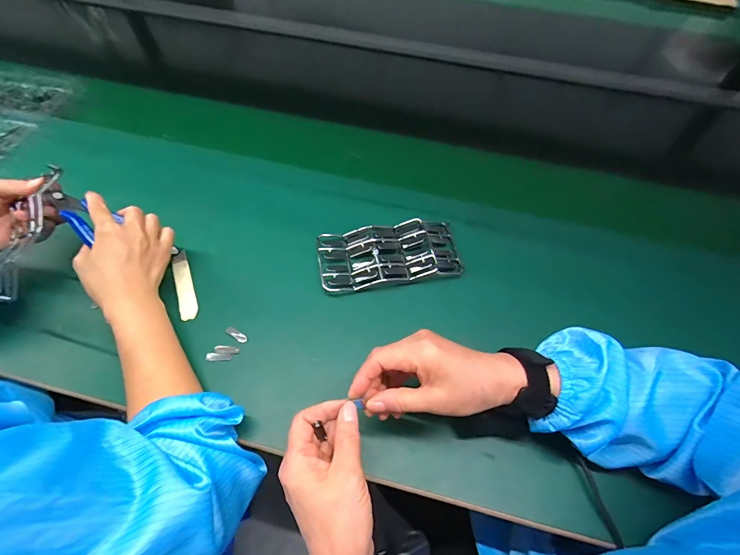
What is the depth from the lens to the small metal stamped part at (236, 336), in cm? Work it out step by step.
Opposite edges: (226, 328), (246, 342)
Real span across the view: about 2.9 cm
Span in the image = sqrt((246 - 226)^2 + (342 - 328)^2) = 24 px
Focal length: about 370 px
Distance = focal length * real span / span in the image = 370 * 2.9 / 24 = 44.7 cm
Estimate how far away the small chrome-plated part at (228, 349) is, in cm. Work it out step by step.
Opposite edges: (214, 348), (239, 350)
Real span across the view: about 2.9 cm
Span in the image = sqrt((239 - 214)^2 + (350 - 348)^2) = 25 px
Distance = focal length * real span / span in the image = 370 * 2.9 / 25 = 42.9 cm
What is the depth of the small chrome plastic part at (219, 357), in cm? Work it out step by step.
Opposite edges: (205, 356), (232, 356)
Real span across the view: about 3.1 cm
Span in the image = 232 - 205 = 27 px
Distance = focal length * real span / span in the image = 370 * 3.1 / 27 = 42.5 cm
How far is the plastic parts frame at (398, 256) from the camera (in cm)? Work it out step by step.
Opposite edges: (318, 266), (454, 244)
Real span across the view: about 18.2 cm
Span in the image = sqrt((454 - 318)^2 + (266 - 244)^2) = 138 px
Distance = focal length * real span / span in the image = 370 * 18.2 / 138 = 48.8 cm
